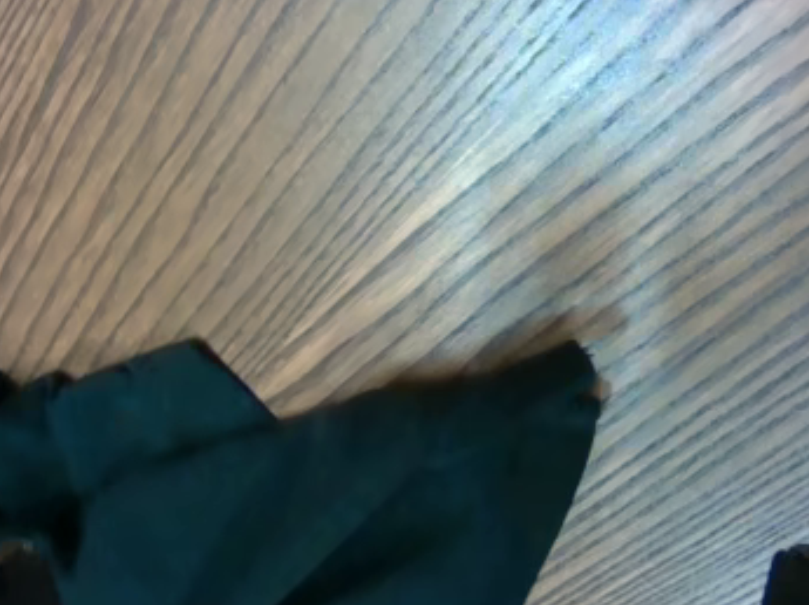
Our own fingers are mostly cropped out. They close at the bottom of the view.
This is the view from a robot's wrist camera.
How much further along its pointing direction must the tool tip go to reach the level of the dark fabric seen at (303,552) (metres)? 0.106 m or so.
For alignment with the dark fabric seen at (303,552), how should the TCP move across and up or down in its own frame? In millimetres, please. It's 32 mm left and 92 mm down.
